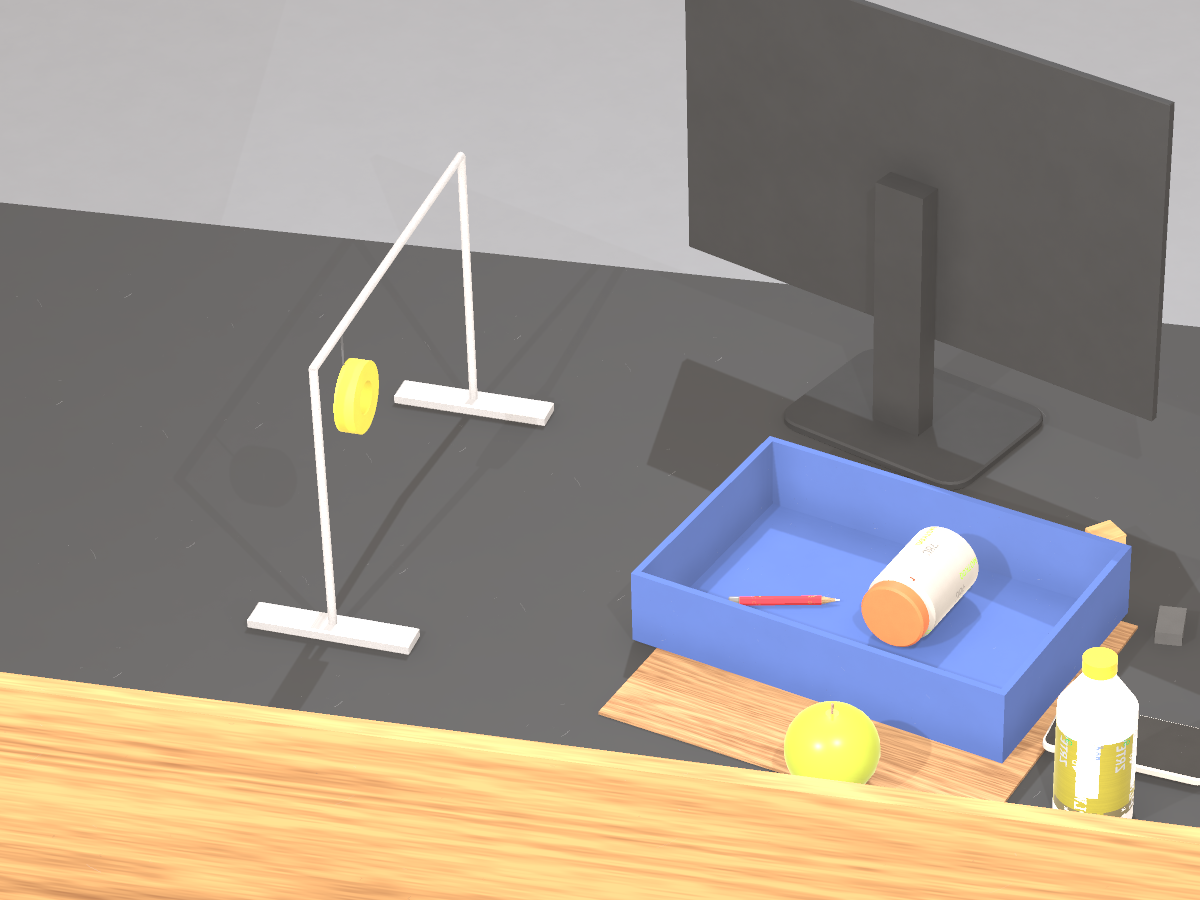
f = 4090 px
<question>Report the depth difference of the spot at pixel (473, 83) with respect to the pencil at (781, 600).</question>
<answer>Roughly 2.76m</answer>
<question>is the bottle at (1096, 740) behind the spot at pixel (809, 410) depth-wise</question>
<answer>No</answer>
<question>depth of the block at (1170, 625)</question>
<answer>Roughly 3.75m</answer>
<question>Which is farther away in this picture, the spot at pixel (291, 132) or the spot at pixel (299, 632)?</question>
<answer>The spot at pixel (291, 132)</answer>
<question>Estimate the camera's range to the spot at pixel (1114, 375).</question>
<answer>Roughly 3.87m</answer>
